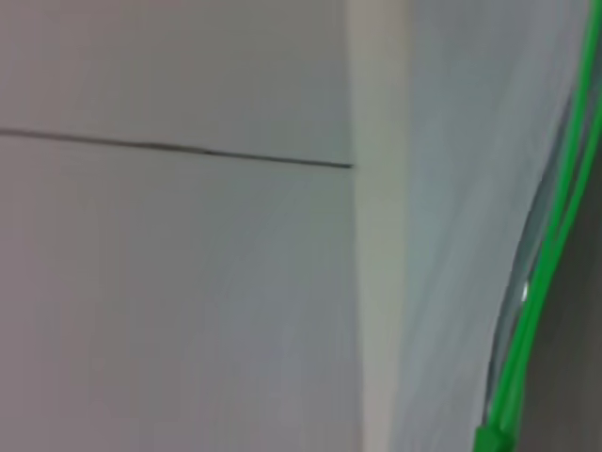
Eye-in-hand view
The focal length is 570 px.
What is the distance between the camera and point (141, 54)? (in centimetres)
About 40.6 cm
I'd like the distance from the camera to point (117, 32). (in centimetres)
About 40.2 cm
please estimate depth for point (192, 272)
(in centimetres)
About 40.8 cm
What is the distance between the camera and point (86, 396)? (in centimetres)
About 36.9 cm
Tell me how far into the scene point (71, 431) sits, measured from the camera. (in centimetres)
About 36.1 cm
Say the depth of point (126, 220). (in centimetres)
About 40.4 cm
